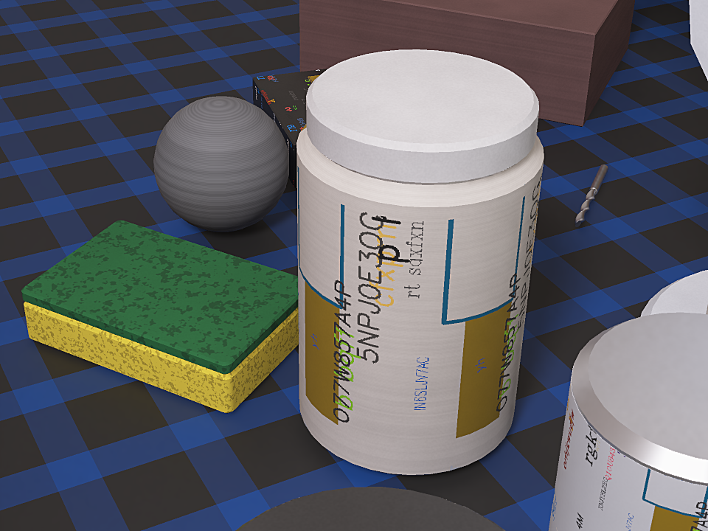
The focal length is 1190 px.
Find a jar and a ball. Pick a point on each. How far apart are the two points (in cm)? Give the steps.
Jar: pixel (414, 257), depth ≈ 39.2 cm
Ball: pixel (221, 164), depth ≈ 55.5 cm
Difference in the image plane ≈ 9.3 cm
Depth difference = 55.5 - 39.2 = 16.3 cm
Straight-line distance = √(difference in the image plane² + depth difference²) = √(9.3² + 16.3²) = 18.8 cm
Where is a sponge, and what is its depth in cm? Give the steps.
Location: (167, 313)
Opposite edges: (44, 272), (288, 353)
Span in the image = √((288 - 44)² + (353 - 272)²) = 257 px
Actual span ≈ 11.2 cm
Depth = focal length × actual span / span in the image = 1190 × 11.2 / 257 = 51.9 cm
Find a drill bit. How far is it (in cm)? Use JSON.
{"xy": [591, 194], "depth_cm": 63.0}
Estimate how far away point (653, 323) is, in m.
0.350
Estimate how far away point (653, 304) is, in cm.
49.0
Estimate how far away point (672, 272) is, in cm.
57.4
